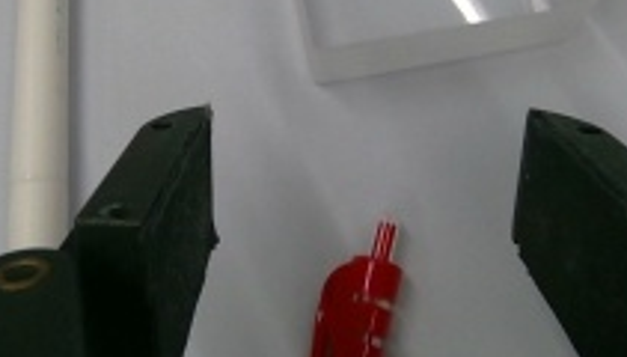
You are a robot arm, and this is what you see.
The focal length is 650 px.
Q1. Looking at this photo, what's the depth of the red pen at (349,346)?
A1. 145 mm

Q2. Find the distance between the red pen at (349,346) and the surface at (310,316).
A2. 11 mm

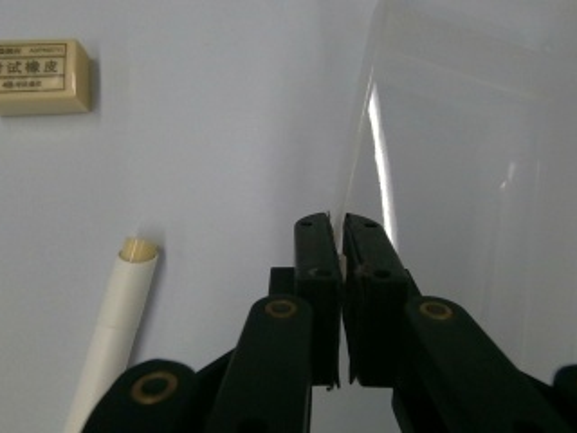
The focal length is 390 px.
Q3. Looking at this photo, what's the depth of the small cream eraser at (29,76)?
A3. 133 mm

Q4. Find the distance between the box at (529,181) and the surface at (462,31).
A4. 71 mm

